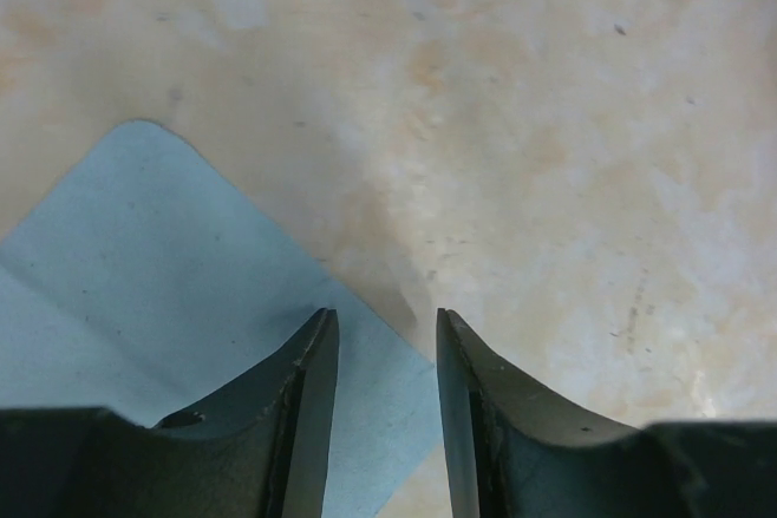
How far is the light blue cloth at (113, 293) from the end of the gripper fingers? Reply in plain English.
Answer: The distance separating the light blue cloth at (113, 293) from the fingertips is 7.4 cm.
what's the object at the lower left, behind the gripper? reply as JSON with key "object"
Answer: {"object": "cloth"}
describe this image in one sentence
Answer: A two-fingered gripper hovers over a light blue cloth lying on a mottled beige surface with small dark specks.
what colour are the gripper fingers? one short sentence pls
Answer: The gripper fingers are black.
